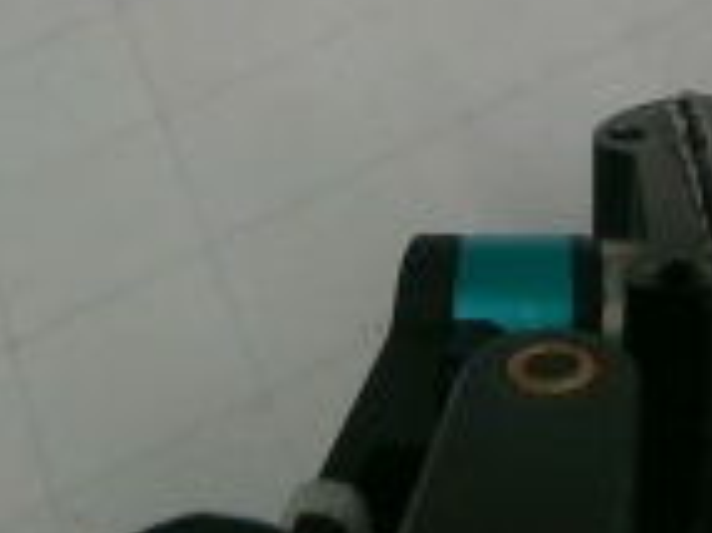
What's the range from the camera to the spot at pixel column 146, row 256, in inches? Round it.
5 in.
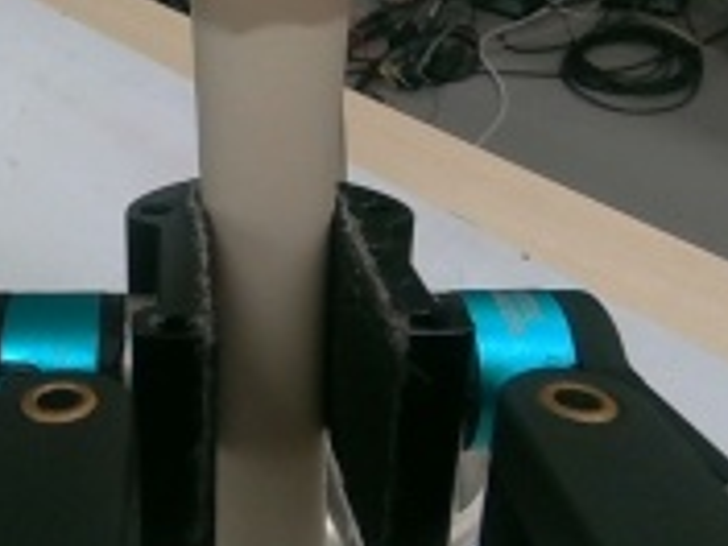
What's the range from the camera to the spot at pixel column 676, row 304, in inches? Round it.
18 in.
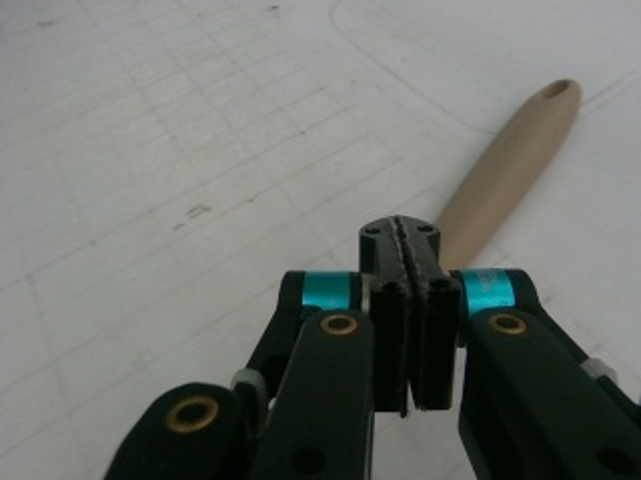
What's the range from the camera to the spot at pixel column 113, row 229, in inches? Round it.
7 in.
